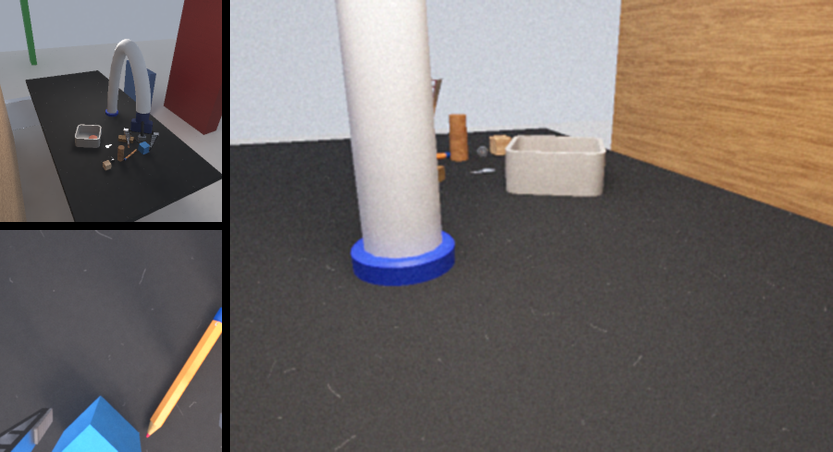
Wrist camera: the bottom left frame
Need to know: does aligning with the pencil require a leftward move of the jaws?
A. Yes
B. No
B.
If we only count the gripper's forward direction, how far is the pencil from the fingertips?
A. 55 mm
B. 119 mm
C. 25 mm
C.
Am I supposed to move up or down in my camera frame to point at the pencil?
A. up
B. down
A.
